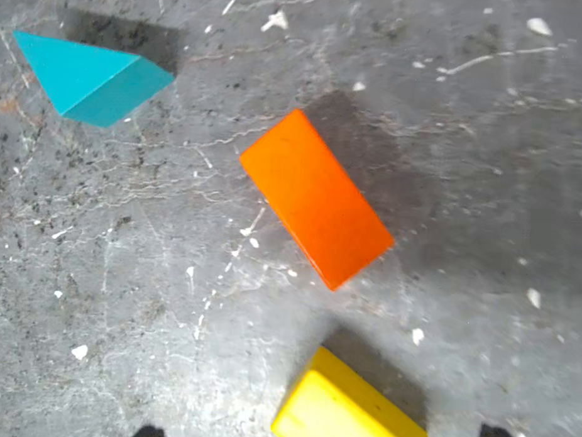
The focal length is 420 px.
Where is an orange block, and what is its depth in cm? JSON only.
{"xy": [310, 192], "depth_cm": 15.8}
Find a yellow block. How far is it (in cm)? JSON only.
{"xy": [339, 422], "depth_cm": 15.8}
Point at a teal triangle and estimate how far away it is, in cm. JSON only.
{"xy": [71, 66], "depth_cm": 16.6}
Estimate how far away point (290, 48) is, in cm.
18.7
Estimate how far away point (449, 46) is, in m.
0.180
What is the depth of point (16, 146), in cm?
20.0
